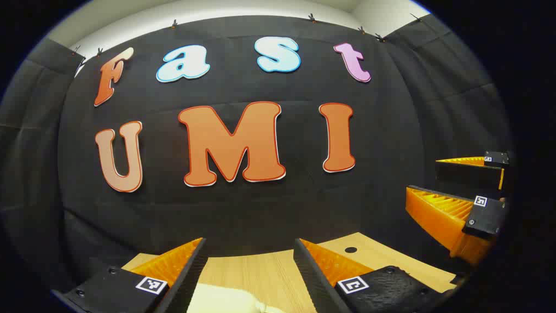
Tell me the distance from the viewpoint to the point at 165,187.
Answer: 0.459 m
Estimate the distance that separates the point at 344,164 and the point at 324,200.
Answer: 0.165 m
Quick check: how far is the point at 208,223 from the point at 197,146?
Answer: 0.288 m
Please report the distance between the lens and the point at 344,164.
Answer: 0.603 m
What is the range offset of the point at 324,200 behind the point at 208,223?
Answer: 0.104 m
What depth does the camera see the point at 216,227 at?
Answer: 0.505 m
